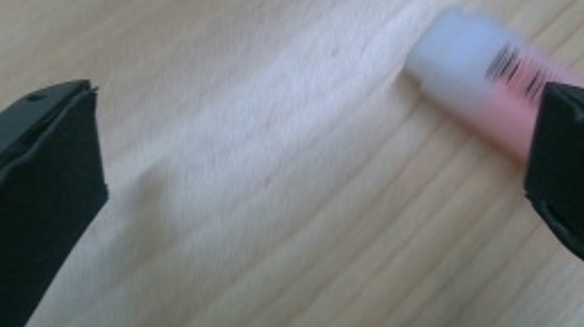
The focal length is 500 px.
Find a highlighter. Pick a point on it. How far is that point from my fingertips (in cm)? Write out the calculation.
Where the fingertips would meet: pixel (328, 120), depth ~ 11.2 cm
Highlighter: pixel (485, 71), depth ~ 11.8 cm
Ahead = object depth - fingertip depth = 11.8 - 11.2 = 0.6 cm
Right of the fingertips ~ 3.8 cm
Down from the fingertips ~ -1.2 cm
Total distance = sqrt(ahead**2 + right**2 + down**2) = sqrt(0.6**2 + 3.8**2 + (-1.2)**2) = 4.0 cm
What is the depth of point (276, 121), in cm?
12.7
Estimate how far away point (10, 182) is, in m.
0.068
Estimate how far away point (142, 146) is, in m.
0.124
